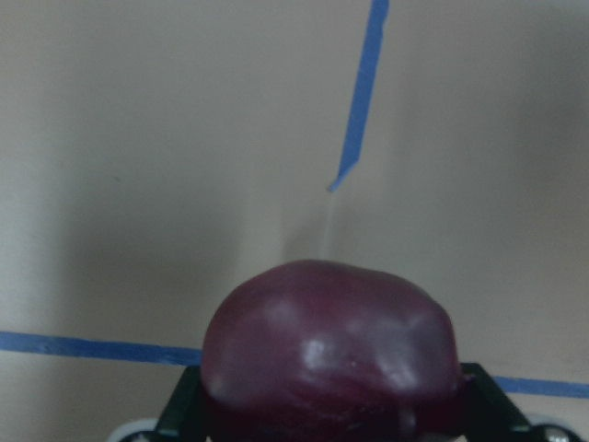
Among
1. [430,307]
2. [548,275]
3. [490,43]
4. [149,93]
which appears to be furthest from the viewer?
[548,275]

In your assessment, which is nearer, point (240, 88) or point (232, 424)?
point (232, 424)

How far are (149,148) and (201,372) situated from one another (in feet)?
0.389

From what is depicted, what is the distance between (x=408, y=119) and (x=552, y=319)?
15.0cm

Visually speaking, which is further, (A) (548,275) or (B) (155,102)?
(A) (548,275)

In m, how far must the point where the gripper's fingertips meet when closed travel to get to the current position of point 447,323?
0.057

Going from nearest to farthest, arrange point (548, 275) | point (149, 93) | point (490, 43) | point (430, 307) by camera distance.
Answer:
point (430, 307)
point (149, 93)
point (490, 43)
point (548, 275)

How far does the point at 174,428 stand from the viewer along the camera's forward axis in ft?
0.369

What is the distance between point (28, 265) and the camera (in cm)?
21.0

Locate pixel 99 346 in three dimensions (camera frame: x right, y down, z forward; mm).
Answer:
(-101, 64, 219)

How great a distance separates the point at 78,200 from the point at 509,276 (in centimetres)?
23.7

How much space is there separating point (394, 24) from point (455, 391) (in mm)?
178

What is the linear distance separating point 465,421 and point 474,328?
11.9 cm

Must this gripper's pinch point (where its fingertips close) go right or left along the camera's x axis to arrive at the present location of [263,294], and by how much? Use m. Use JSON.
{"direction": "left", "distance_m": 0.024}

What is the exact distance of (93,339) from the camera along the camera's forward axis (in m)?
0.218

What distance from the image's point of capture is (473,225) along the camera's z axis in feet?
0.789

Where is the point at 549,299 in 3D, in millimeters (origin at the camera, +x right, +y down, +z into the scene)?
(150, 46, 253)

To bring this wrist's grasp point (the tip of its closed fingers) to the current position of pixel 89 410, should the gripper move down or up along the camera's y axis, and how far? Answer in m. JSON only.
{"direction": "down", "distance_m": 0.040}

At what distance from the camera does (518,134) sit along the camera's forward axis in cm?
23.8

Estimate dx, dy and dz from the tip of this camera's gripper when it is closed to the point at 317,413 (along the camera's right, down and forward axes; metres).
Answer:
(-0.006, 0.003, -0.025)

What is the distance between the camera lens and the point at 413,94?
0.227 m

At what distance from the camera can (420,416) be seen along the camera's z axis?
135 millimetres

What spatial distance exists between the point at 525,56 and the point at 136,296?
9.63 inches

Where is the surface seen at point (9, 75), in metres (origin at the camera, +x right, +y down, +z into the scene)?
(-0.135, -0.069, 0.199)

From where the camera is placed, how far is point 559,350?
258 millimetres

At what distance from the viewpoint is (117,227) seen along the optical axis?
0.700 ft

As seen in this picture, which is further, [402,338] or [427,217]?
[427,217]
